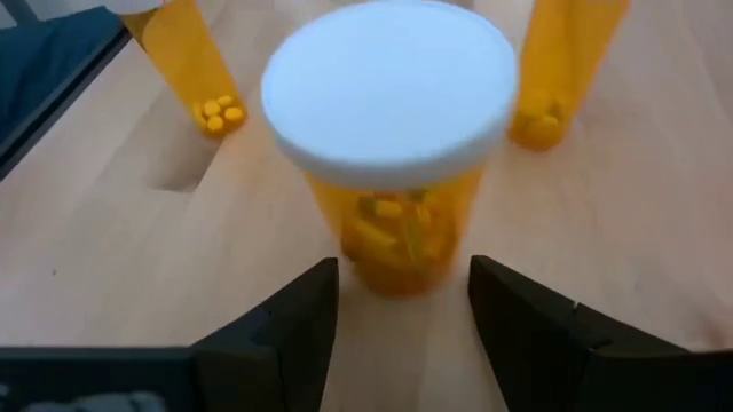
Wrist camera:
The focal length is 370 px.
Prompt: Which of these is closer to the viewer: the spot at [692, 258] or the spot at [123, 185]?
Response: spot at [692, 258]

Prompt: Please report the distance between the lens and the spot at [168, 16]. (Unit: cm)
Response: 11.5

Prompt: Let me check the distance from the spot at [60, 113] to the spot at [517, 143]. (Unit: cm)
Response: 20.7

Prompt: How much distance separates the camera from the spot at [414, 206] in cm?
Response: 7.1

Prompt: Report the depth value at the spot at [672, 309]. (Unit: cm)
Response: 9.9

